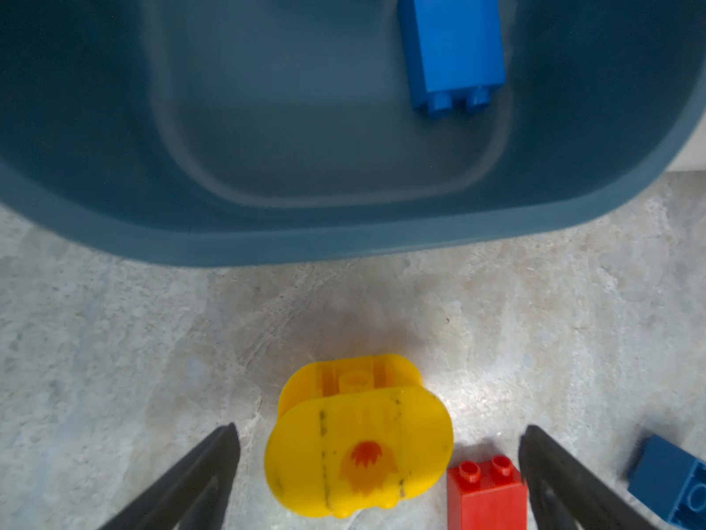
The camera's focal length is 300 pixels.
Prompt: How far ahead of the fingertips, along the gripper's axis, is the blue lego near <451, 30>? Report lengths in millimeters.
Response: 67

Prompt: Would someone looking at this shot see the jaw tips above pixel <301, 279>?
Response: nope

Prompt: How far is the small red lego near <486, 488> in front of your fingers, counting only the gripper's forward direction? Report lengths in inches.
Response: 0.5

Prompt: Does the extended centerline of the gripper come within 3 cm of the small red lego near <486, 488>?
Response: nope

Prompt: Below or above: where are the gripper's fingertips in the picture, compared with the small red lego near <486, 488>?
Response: above

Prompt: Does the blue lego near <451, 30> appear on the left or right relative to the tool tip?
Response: right

